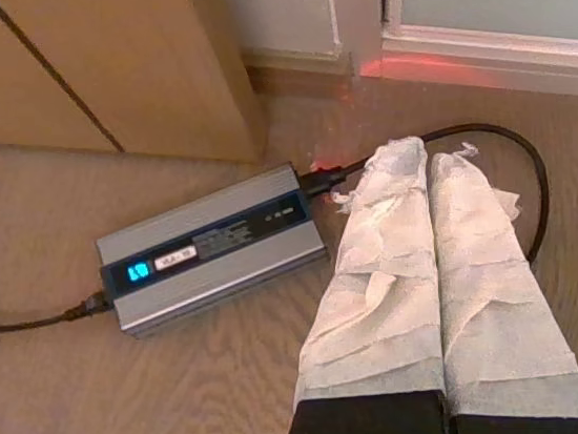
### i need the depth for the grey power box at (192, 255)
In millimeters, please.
703

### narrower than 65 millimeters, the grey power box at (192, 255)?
No

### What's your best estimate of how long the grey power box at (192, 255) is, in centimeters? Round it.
22

